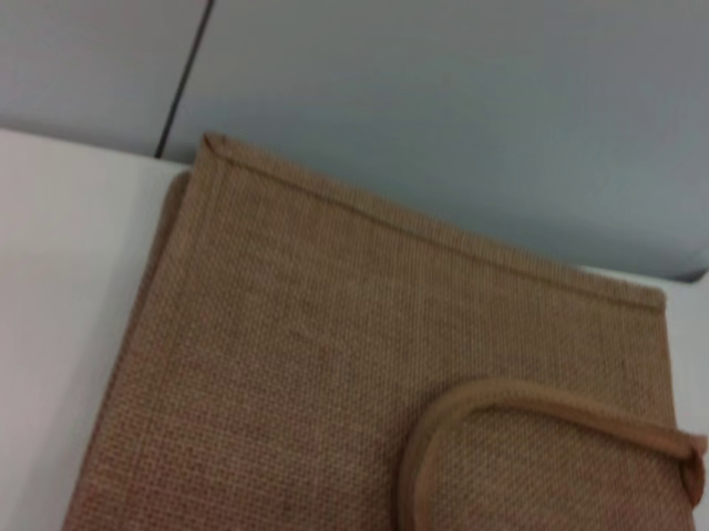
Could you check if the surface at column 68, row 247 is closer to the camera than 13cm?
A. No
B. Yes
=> A
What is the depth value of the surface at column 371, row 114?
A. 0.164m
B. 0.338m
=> B
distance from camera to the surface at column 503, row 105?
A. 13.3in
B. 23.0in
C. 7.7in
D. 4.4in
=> A
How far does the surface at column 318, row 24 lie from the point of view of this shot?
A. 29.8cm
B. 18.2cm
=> A
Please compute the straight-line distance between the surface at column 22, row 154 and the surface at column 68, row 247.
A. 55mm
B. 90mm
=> A
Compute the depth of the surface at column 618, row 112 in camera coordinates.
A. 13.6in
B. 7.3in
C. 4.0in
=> A
